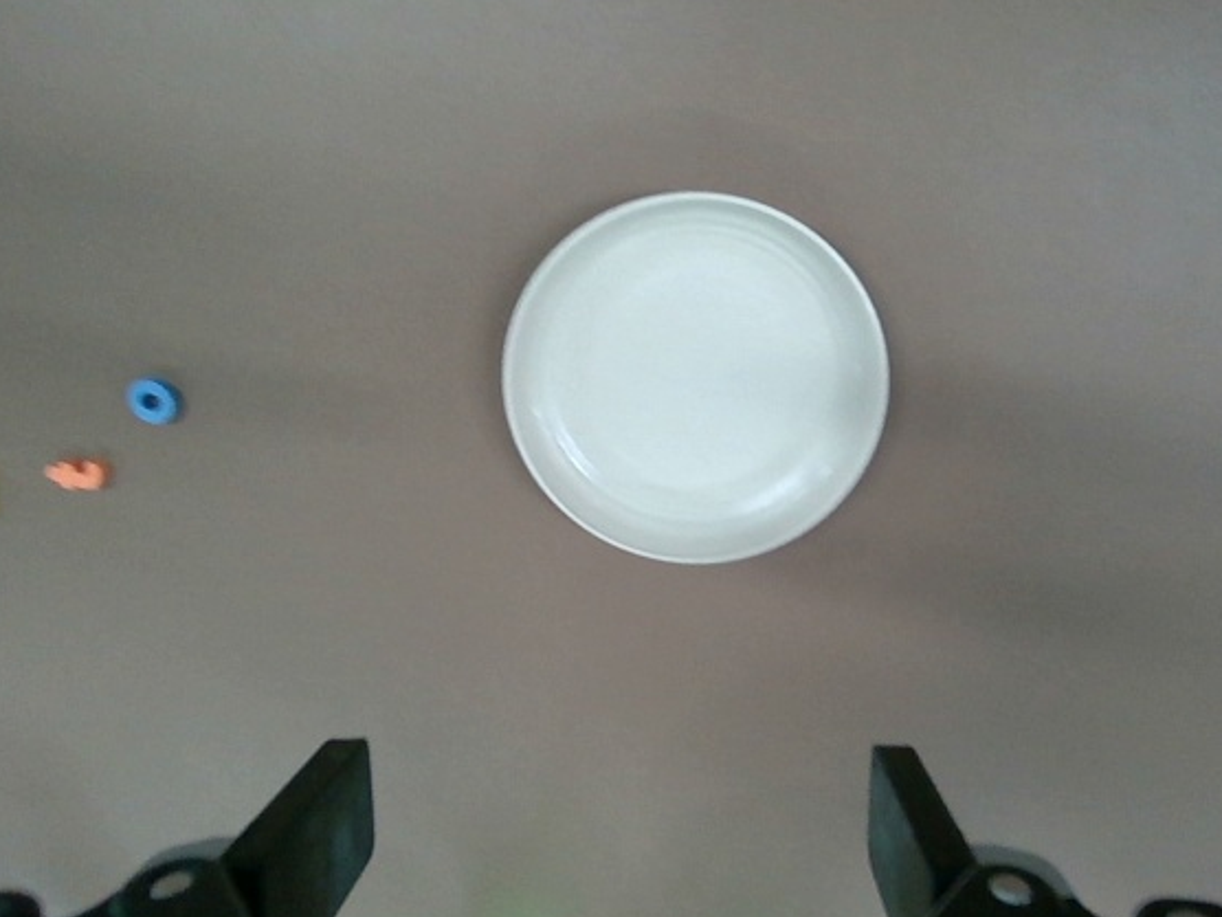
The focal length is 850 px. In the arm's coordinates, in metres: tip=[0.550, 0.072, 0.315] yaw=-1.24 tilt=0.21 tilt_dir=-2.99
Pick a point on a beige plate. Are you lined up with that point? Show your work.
Beige plate: pixel (695, 377)
Where the gripper would land: (679, 381)
Error right in the picture: about 0.008 m
Error up in the picture: about 0.002 m
Picture right, in the arm's axes = (cos(yaw), sin(yaw)) = (cos(-1.24), sin(-1.24)) = (0.325, -0.946)
Picture up, in the arm's axes = (-sin(yaw), cos(yaw)) = (0.946, 0.325)
Move = error right * picture right + error up * picture up = 0.008 * (0.325, -0.946) + 0.002 * (0.946, 0.325) = (0.004, -0.007) m
Target = tip + move = (0.550, 0.072) + (0.004, -0.007) = (0.554, 0.065) m
Length of the move = sqrt(0.004^2 + (-0.007)^2) = 0.008 m
Lined up (within 0.02 m)? 0.008 < 0.02, so yes
